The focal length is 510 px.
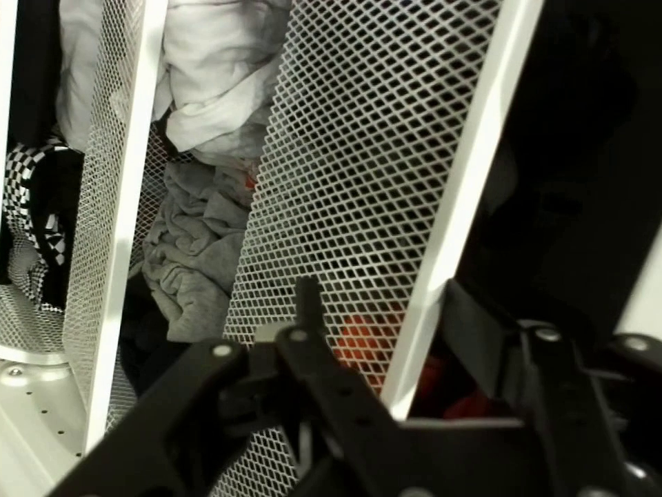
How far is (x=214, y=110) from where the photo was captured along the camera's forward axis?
30.4 cm

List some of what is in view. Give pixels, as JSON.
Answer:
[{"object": "top white mesh tray", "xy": [372, 132]}]

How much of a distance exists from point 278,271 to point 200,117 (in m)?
0.124

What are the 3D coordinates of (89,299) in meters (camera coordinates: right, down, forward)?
(-0.159, 0.034, 0.323)

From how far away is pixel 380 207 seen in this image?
0.199 metres

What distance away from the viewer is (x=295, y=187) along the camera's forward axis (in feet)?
0.776

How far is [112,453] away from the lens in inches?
3.29

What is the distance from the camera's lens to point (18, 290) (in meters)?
0.434

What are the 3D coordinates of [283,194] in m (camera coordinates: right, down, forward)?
(-0.023, -0.026, 0.243)

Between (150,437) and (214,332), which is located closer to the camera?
(150,437)

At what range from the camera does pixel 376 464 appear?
0.075 meters

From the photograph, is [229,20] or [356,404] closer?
[356,404]

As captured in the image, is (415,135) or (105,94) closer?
(415,135)

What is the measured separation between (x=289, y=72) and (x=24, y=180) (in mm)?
282

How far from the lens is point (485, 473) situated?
8.6 centimetres

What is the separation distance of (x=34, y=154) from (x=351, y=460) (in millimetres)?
425

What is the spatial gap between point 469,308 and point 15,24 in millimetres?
396

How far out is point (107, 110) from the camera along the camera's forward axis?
1.050ft
